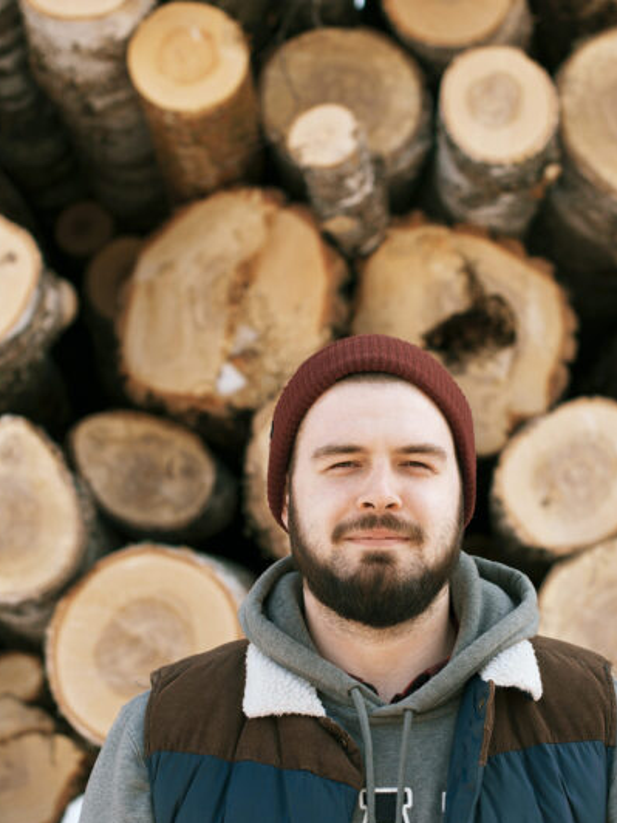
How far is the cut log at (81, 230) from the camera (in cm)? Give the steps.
Edges: (62, 251), (104, 209)
Actual size ≈ 23.8 cm
Size in the image = √((104 - 62)² + (251 - 209)²) = 59 px
Focal length ≈ 880 px
Depth = focal length × actual size / size in the image = 880 × 23.8 / 59 = 355.0 cm
